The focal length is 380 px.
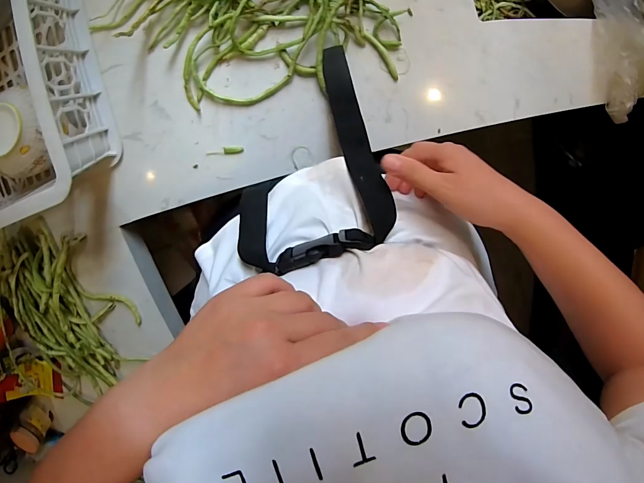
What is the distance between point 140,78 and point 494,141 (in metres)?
1.16

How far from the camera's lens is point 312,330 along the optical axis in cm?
21.6

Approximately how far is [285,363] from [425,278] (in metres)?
0.14

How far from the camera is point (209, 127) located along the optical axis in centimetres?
44.5

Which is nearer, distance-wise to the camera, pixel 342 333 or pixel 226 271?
pixel 342 333

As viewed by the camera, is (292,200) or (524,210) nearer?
(524,210)

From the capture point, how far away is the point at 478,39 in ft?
1.39

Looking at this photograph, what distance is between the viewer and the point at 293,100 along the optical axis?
444mm

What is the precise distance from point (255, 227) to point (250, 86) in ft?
0.62

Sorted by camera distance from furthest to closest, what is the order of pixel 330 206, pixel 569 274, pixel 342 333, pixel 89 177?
1. pixel 89 177
2. pixel 330 206
3. pixel 569 274
4. pixel 342 333

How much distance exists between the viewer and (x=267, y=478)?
145 millimetres

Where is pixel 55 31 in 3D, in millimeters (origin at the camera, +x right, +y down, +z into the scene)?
(-332, -265, 332)

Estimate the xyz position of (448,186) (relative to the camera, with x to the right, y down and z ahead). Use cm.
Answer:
(10.7, -4.5, 30.4)

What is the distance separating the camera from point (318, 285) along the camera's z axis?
29.6 cm

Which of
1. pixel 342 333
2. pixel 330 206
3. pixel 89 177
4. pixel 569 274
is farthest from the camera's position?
pixel 89 177

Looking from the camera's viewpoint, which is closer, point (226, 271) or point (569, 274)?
point (569, 274)

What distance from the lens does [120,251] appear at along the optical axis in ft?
1.63

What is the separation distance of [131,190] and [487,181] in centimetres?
43.2

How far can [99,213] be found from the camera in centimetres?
47.1

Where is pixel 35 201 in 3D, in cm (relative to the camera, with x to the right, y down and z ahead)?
(-28.4, -3.8, 29.6)

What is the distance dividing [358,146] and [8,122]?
38.5 cm

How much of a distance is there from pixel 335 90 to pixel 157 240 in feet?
2.27

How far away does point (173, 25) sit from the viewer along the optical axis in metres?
0.38
